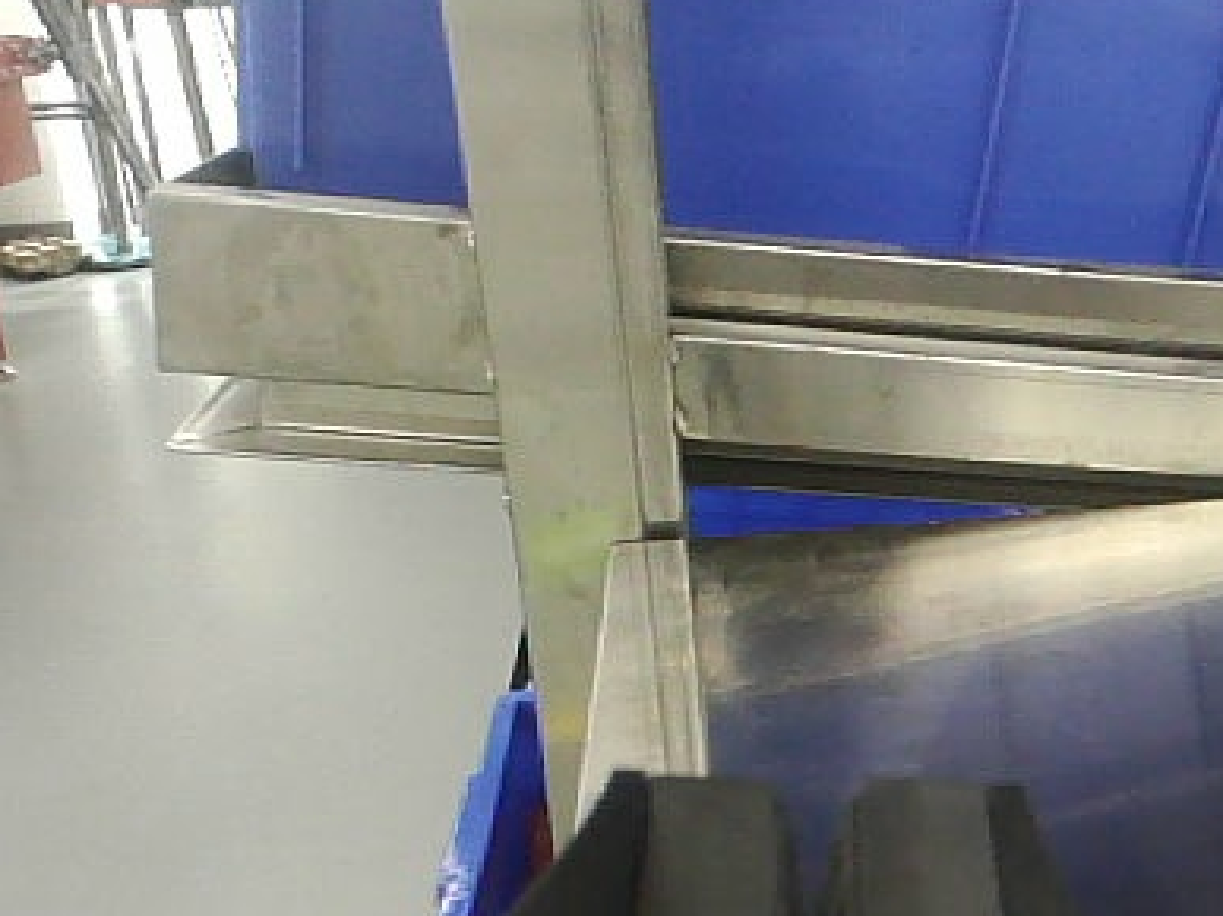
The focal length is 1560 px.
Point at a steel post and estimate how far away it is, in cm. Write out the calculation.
Location: (554, 238)
Edges: (490, 351), (668, 327)
Span in pixels = √((668 - 490)² + (351 - 327)²) = 180 px
Physical span ≈ 6.2 cm
Depth = focal length × physical span / span in pixels = 1560 × 6.2 / 180 = 53.7 cm
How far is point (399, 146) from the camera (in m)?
0.636
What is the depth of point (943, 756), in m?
0.408
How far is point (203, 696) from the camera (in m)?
1.976
